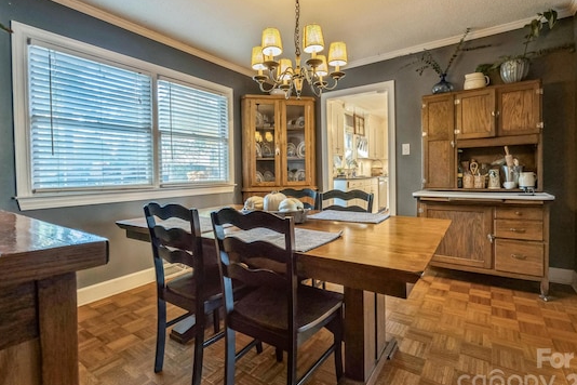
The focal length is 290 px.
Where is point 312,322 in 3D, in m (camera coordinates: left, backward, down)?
(-0.11, -1.24, 0.54)

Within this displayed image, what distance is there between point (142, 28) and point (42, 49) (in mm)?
841

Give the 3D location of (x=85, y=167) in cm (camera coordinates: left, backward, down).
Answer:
(165, -249, -21)

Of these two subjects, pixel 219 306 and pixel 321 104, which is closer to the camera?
pixel 219 306

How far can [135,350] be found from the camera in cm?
186

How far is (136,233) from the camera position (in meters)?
1.83

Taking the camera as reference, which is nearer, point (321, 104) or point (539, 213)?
point (539, 213)

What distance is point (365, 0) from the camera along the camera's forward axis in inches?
89.7

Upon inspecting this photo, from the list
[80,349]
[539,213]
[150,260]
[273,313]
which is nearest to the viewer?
[273,313]

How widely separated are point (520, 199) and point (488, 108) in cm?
87

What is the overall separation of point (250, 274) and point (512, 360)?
5.17 feet

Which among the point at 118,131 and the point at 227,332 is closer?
the point at 227,332

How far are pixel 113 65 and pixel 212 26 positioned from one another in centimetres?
93

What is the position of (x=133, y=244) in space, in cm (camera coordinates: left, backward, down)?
(141, -280, 48)

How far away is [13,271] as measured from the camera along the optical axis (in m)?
0.39

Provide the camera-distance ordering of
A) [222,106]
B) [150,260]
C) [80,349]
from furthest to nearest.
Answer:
1. [222,106]
2. [150,260]
3. [80,349]

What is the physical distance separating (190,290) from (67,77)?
202cm

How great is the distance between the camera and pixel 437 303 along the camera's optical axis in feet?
7.64

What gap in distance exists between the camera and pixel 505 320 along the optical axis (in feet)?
6.61

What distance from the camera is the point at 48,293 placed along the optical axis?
0.42 m

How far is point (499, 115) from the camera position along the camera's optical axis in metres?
2.55

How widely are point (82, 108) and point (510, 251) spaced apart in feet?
12.2

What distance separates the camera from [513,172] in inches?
104
